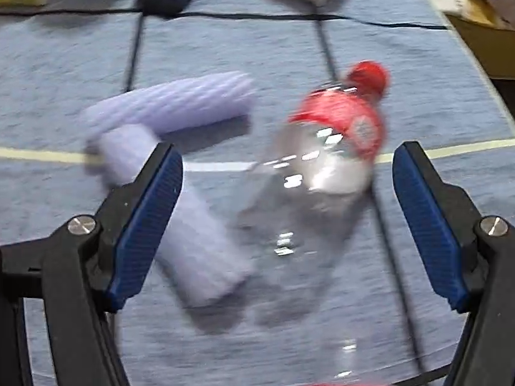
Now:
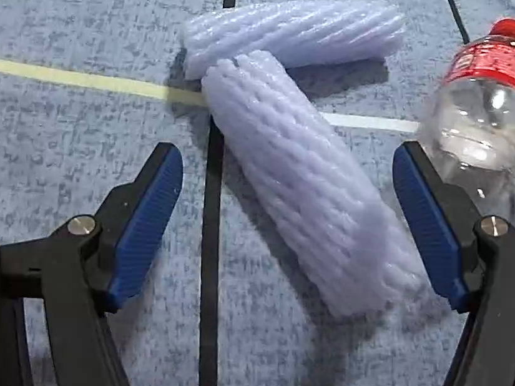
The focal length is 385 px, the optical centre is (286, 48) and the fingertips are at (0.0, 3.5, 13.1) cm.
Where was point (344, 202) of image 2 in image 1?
[191, 227]
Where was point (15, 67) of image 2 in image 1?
out of view
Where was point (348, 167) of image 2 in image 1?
[196, 203]
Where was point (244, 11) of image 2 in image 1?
[128, 95]
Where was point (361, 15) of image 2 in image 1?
[211, 87]
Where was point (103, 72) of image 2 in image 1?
[43, 148]
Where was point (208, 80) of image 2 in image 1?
[102, 147]
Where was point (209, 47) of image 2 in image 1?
[100, 125]
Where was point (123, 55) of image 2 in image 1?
[55, 135]
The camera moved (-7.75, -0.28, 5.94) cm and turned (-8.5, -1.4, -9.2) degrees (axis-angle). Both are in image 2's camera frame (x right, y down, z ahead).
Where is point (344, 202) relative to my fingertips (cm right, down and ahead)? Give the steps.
In image 1: (191, 227)
Lens distortion: too large to triangulate
Depth by eye ≈ 12.2 cm
Right of the camera ≈ 2.0 cm
Down from the camera ≈ 5.2 cm
From the fingertips = (right, down, depth) − fingertips = (2.0, 5.2, 12.2) − (0.0, 3.5, 13.1) = (2.0, 1.7, -0.9) cm
Between the fingers? maybe
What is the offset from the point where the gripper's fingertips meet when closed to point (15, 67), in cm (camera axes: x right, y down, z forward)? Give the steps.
In image 1: out of view, so can't triangulate
Depth by eye ≈ 14.7 cm
Right of the camera ≈ -12.6 cm
Down from the camera ≈ 0.8 cm
From the fingertips = (right, down, depth) − fingertips = (-12.6, 0.8, 14.7) − (0.0, 3.5, 13.1) = (-12.6, -2.7, 1.6) cm
Between the fingers? no
